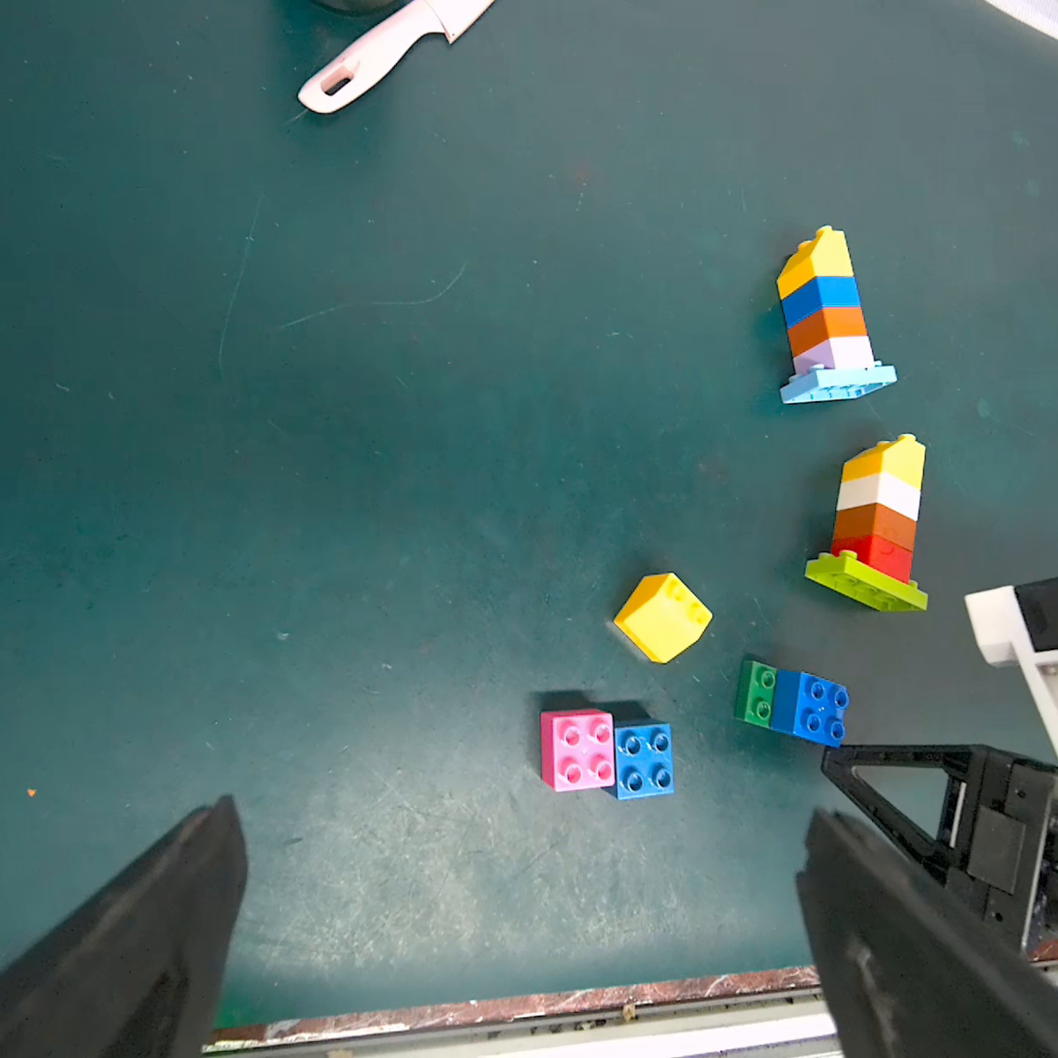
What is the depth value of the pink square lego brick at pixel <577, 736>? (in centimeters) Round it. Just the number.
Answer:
29
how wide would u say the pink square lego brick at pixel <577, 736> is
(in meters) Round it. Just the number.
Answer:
0.04
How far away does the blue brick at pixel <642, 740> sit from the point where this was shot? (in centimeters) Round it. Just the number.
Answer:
30
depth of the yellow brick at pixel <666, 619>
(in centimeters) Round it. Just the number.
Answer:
30
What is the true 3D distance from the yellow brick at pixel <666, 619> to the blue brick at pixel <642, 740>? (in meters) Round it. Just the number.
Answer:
0.06
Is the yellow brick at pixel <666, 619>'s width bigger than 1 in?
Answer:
Yes
